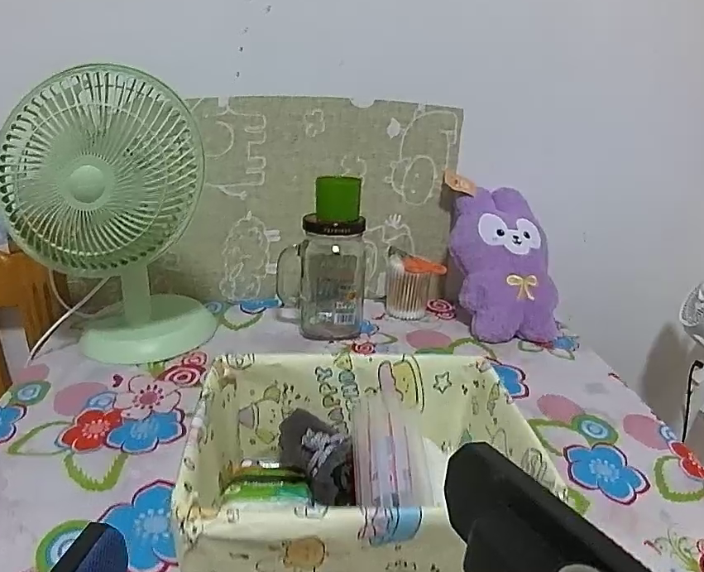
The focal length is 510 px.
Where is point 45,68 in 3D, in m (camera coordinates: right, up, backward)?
(-0.407, 0.321, -0.563)

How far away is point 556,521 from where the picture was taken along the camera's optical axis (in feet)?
0.221

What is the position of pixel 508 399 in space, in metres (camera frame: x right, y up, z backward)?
(0.100, -0.069, -0.306)

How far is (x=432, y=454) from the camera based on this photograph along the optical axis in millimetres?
332

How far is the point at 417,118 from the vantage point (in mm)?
672

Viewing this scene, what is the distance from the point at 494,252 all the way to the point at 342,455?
409mm

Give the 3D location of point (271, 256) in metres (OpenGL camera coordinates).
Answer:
(-0.111, 0.043, -0.707)

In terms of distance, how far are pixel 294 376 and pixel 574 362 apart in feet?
1.301

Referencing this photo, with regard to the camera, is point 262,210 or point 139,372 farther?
point 262,210

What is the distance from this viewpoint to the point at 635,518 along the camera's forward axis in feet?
1.070

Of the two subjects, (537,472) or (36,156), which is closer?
(537,472)

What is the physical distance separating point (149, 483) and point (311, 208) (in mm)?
442

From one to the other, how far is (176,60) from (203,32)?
50 millimetres

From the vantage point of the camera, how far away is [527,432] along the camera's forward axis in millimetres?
272

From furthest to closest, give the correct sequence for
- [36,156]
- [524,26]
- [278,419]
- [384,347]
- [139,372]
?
[524,26] → [384,347] → [139,372] → [36,156] → [278,419]

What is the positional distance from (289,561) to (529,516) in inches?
6.80

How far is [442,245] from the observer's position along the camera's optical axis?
73.7 centimetres

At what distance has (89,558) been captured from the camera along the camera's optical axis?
0.082 meters

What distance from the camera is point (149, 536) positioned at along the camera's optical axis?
0.292m

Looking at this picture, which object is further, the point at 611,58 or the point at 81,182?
the point at 611,58

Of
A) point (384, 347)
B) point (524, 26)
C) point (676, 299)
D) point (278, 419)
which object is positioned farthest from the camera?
point (676, 299)

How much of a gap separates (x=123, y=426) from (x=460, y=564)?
326 mm

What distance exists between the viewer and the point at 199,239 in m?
0.684
